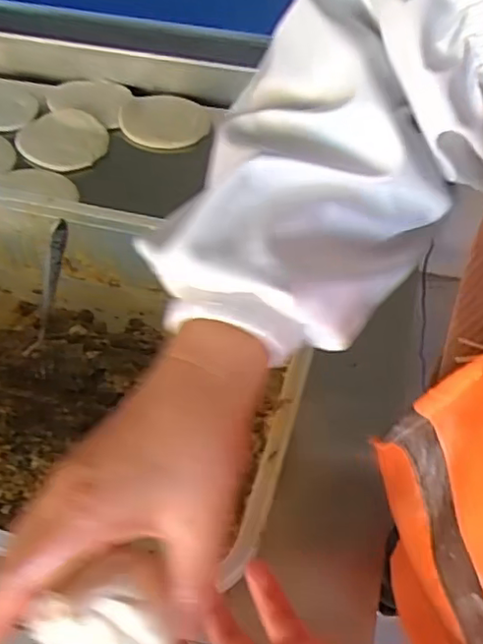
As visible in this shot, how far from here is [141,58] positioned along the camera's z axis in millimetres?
820

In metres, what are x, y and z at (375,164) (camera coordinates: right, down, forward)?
(0.055, -0.063, 0.257)

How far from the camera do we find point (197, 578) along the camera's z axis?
0.24m

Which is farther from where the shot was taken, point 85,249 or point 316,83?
point 85,249

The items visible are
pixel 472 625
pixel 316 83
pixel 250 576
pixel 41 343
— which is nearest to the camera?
pixel 472 625

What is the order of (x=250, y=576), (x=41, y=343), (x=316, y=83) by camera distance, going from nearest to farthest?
(x=316, y=83)
(x=250, y=576)
(x=41, y=343)

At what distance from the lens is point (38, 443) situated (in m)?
0.48

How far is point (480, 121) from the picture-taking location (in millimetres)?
252

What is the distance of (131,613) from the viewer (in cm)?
22.9

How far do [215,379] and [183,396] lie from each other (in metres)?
0.01

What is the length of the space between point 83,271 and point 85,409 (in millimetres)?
132

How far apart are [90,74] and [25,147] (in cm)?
15.7

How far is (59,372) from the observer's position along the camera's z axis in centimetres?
51.6

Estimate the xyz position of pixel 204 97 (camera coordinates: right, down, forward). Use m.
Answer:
(-0.045, -0.281, 0.832)

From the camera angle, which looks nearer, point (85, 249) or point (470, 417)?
point (470, 417)

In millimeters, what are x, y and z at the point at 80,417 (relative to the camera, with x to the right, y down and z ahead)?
(-130, 79, 505)

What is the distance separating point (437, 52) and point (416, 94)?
1.6 cm

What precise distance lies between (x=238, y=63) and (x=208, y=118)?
0.07 metres

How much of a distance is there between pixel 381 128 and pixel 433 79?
2.5 cm

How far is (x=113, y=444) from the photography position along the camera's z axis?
0.24m

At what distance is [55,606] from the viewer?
242 millimetres

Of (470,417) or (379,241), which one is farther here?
(379,241)

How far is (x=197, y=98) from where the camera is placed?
2.731 feet
